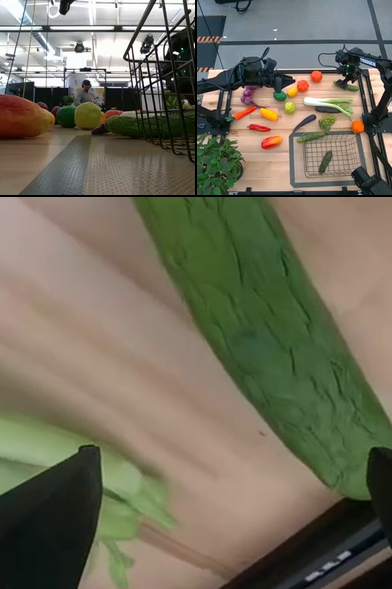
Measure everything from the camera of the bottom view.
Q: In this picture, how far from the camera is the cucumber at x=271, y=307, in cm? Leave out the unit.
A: 12.1
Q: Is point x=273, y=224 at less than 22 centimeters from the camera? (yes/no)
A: yes
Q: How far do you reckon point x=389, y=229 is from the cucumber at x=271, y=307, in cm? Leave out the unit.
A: 5.6
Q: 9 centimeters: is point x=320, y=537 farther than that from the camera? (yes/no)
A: yes
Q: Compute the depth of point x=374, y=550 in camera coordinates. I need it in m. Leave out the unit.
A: 0.198
